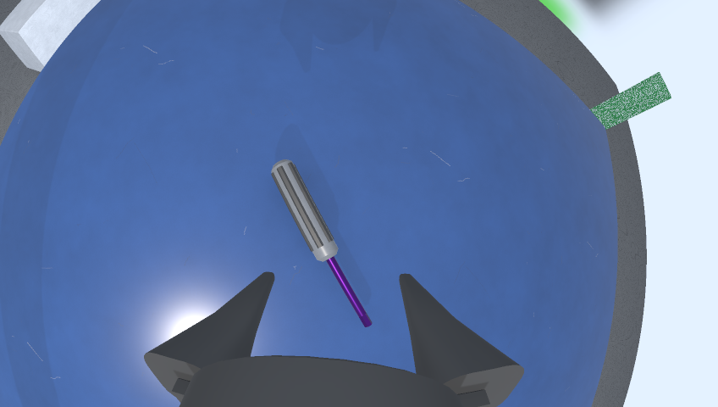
Measured from the fingertips, the spot at pixel (108, 179) is 0.201 meters away.
Measured from the fingertips, the screwdriver at (313, 226) is 0.073 meters away.
Measured from the fingertips, the spot at pixel (472, 216) is 0.181 meters away.
Measured from the fingertips, the spot at pixel (503, 87) is 0.348 meters away.
